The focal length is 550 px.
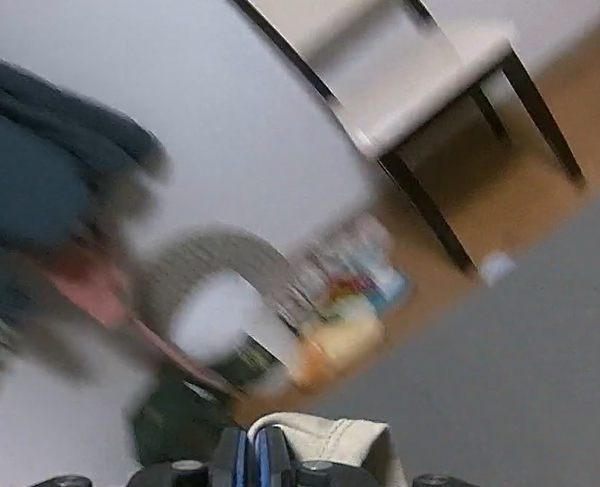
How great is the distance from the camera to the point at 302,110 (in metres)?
1.475

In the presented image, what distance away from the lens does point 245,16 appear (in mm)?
1339

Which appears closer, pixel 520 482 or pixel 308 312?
pixel 520 482

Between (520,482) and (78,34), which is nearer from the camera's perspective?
(520,482)

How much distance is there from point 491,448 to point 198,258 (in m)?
1.349

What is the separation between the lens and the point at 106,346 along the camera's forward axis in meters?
1.631

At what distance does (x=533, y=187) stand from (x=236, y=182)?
2.647 feet

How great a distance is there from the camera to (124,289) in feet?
5.140

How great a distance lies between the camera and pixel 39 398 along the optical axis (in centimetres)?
125.1

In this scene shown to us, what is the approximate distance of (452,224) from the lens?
4.493ft

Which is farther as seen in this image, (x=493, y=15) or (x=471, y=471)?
(x=493, y=15)

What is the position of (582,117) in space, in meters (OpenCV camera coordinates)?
(0.759, -0.356, 1.296)

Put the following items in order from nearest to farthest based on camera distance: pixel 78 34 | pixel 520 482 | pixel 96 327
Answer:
pixel 520 482 < pixel 78 34 < pixel 96 327

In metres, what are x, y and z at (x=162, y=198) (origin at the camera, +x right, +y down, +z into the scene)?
(-0.391, -0.135, 1.521)

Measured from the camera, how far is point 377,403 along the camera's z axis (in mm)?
428

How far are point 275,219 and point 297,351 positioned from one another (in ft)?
1.451

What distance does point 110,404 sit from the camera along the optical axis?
1476mm

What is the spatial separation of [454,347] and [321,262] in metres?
1.095

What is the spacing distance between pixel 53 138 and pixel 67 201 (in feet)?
0.600

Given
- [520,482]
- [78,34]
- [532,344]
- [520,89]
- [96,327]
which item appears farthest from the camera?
[96,327]

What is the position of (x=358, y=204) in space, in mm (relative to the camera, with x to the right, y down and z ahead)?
(176, -118, 1626)

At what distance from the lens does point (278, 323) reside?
1348 millimetres

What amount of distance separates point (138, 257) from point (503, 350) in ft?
4.492
